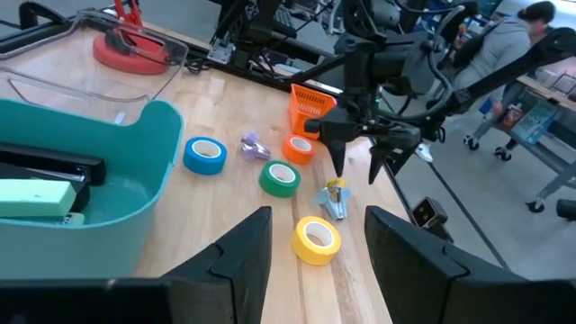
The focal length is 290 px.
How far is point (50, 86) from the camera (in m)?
0.45
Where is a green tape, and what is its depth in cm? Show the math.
Location: (279, 180)
Opposite edges: (262, 170), (296, 188)
Size in the image = sqrt((296 - 262)^2 + (188 - 170)^2) = 38 px
True size ≈ 5.9 cm
Depth = focal length * true size / size in the image = 290 * 5.9 / 38 = 45.0 cm
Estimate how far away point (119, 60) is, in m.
0.56
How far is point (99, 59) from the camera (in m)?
0.56
